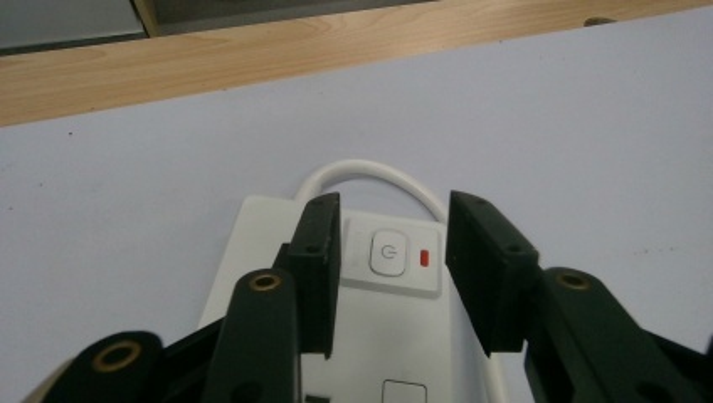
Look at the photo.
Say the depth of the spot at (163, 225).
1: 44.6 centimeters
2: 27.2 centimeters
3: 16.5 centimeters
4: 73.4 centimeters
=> 3
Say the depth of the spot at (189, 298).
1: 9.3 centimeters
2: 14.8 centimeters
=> 2
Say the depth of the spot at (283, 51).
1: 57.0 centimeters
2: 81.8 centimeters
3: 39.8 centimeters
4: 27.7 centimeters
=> 4
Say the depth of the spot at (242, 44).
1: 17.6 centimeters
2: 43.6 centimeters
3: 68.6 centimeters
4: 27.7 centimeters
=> 4
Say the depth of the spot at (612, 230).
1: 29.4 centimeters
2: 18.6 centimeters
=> 2
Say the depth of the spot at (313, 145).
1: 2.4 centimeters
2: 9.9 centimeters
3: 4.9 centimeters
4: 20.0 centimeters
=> 4
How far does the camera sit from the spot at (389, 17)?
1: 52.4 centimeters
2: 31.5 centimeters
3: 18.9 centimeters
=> 2
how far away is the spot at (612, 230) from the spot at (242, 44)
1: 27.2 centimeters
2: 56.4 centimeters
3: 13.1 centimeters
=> 1
